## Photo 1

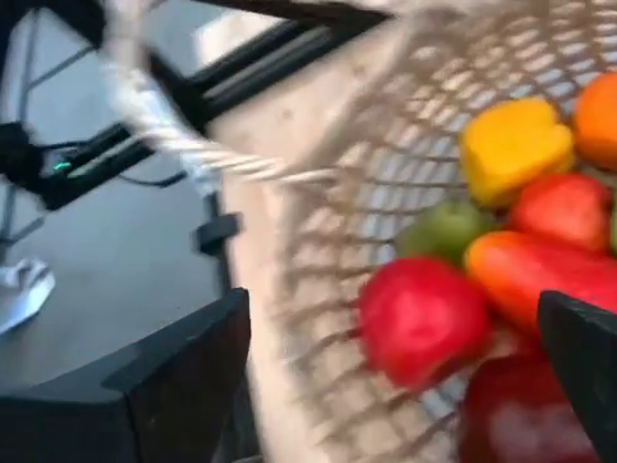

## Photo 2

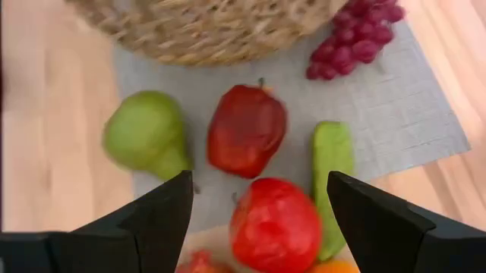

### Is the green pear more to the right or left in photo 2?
left

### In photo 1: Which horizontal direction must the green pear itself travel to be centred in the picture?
left

